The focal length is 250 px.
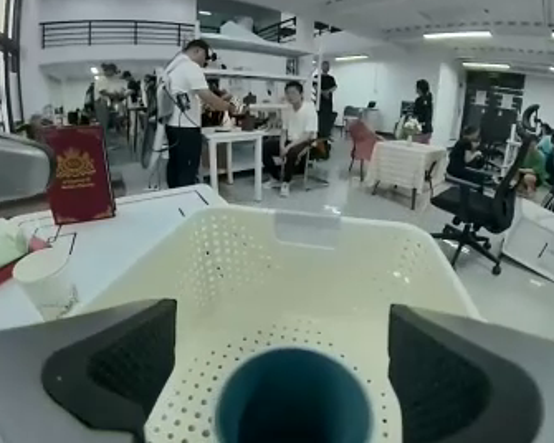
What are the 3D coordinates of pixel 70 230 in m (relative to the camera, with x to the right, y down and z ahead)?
(-0.478, 0.035, 0.488)

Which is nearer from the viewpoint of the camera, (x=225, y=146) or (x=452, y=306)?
(x=452, y=306)

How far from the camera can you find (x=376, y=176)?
2765 mm

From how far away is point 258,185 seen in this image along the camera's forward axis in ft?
8.667

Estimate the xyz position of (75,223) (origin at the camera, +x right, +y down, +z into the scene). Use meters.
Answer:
(-0.488, 0.020, 0.515)

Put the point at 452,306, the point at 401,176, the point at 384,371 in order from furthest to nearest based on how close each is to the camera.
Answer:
1. the point at 401,176
2. the point at 384,371
3. the point at 452,306

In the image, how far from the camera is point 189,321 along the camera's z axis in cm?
26.9

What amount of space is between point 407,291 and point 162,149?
92.93 inches

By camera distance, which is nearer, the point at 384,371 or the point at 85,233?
the point at 384,371

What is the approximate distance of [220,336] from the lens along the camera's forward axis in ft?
0.939

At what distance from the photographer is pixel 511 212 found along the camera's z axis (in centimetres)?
136.3

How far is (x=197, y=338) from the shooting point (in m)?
0.279

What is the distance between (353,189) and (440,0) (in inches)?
129.17

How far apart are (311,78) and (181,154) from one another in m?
2.793

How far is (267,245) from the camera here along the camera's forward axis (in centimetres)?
29.2

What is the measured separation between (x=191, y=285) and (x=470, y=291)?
1.852m

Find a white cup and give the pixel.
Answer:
[47,278]

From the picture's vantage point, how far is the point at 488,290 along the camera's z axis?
1.406 metres
